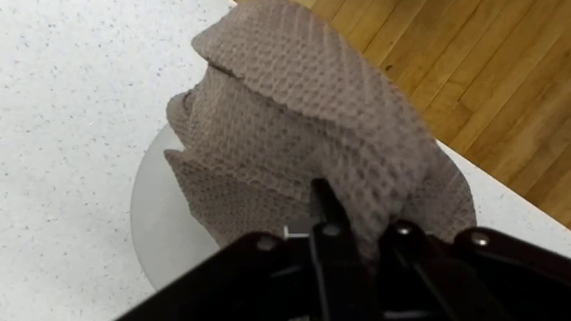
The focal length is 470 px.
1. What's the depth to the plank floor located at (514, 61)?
132 cm
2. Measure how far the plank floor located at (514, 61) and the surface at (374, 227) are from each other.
135 cm
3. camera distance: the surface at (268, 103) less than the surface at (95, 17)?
yes
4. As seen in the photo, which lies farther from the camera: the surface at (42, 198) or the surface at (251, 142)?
the surface at (42, 198)
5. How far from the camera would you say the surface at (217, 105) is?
19 cm
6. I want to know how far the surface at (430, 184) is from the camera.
16 cm
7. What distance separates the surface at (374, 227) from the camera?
14 cm
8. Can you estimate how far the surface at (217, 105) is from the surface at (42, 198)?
27 cm
